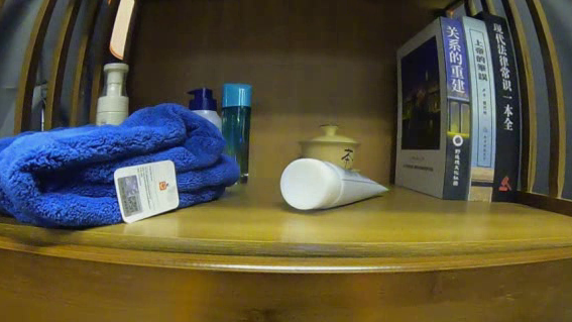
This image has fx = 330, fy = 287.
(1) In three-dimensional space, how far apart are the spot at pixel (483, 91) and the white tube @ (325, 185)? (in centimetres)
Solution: 25.8
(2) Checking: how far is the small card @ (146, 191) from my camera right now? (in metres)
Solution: 0.189
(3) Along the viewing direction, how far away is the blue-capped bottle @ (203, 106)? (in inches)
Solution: 17.2
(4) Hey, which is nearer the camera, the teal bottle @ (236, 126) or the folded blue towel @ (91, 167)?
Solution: folded blue towel
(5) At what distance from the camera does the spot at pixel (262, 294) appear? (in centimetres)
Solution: 12.6
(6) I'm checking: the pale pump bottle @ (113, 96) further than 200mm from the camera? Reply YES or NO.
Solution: YES
